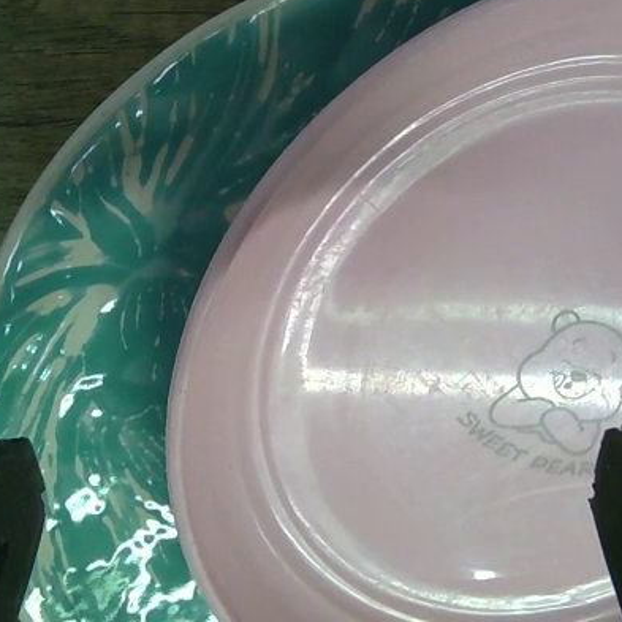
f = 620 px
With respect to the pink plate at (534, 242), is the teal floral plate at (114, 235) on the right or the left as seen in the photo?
left
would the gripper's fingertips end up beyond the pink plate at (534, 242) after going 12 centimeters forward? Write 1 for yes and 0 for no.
1
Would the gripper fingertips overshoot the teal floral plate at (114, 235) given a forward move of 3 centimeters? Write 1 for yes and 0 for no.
0
